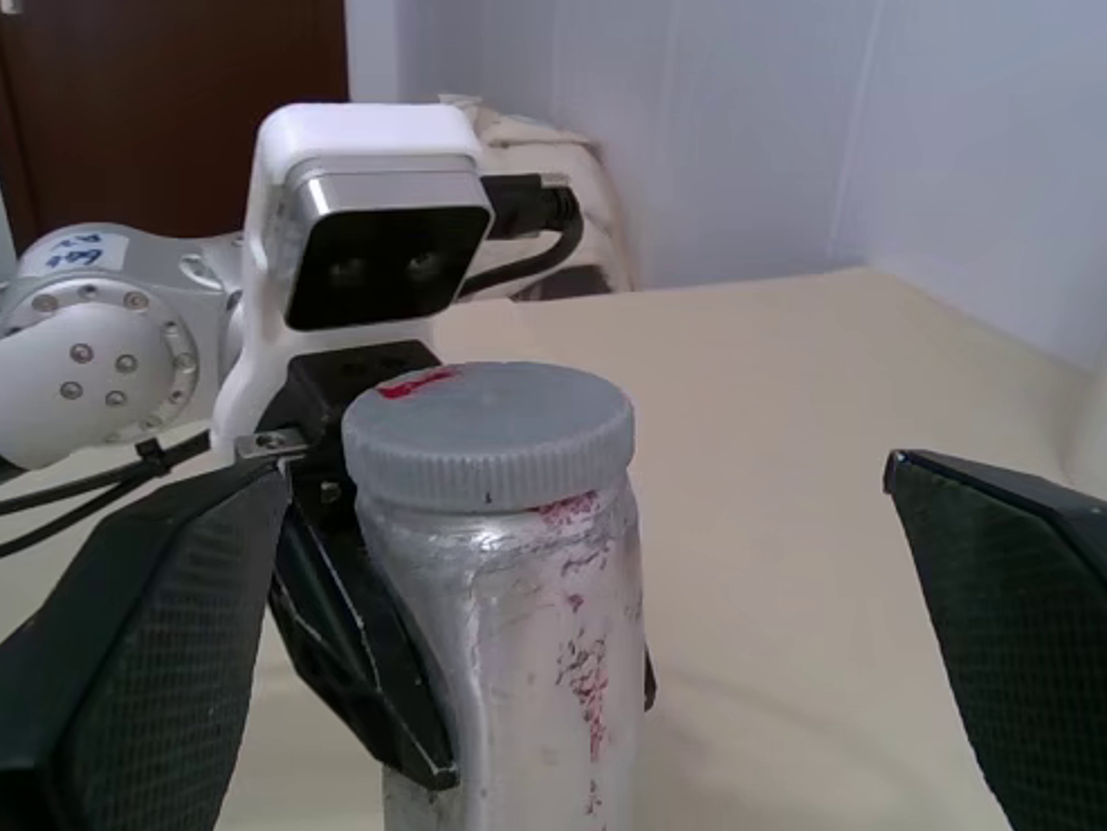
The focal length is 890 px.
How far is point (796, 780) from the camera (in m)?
0.329
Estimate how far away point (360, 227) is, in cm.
17.4
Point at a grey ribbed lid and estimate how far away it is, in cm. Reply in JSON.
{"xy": [560, 450], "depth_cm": 13.4}
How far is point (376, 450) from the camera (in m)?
0.138
